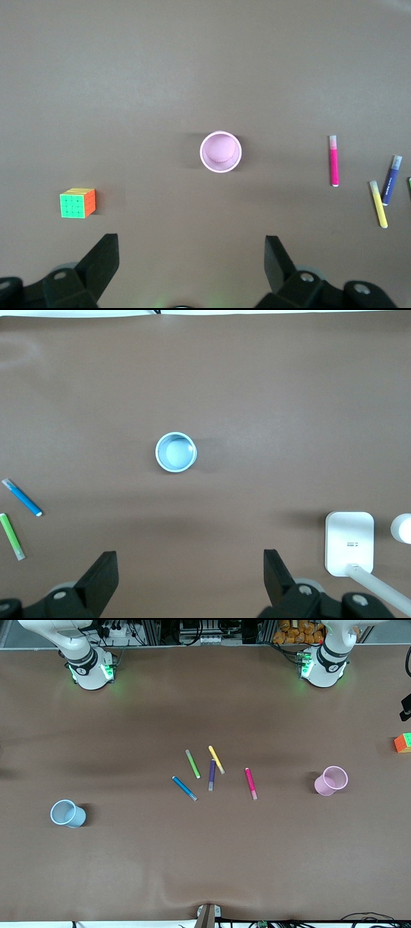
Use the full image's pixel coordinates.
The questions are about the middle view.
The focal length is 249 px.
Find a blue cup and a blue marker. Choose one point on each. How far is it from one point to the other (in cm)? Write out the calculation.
Blue cup: pixel (176, 452), depth: about 63.9 cm
Blue marker: pixel (23, 497), depth: about 64.4 cm
Difference across the image: about 41.8 cm
Depth difference = 64.4 - 63.9 = 0.5 cm
Distance = sqrt(difference across the image^2 + depth difference^2) = sqrt(41.8^2 + 0.5^2) = 41.8 cm
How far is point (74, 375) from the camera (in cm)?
64.6
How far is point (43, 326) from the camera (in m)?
0.643
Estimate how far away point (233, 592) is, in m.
0.655
